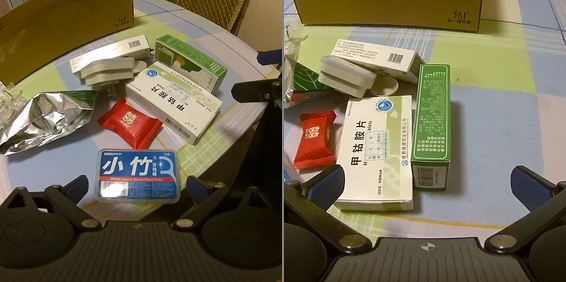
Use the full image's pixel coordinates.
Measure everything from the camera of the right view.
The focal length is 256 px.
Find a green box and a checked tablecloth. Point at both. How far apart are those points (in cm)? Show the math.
Green box: pixel (432, 123), depth ~ 21.2 cm
Checked tablecloth: pixel (514, 109), depth ~ 29.3 cm
Gap in the image plane ~ 10.0 cm
Depth gap = 29.3 - 21.2 = 8.1 cm
Distance = sqrt(gap in the image plane**2 + depth gap**2) = sqrt(10.0**2 + 8.1**2) = 12.9 cm
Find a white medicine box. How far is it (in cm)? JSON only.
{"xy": [377, 160], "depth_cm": 22.4}
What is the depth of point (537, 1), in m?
0.480
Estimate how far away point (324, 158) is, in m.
0.238
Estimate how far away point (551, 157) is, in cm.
24.7
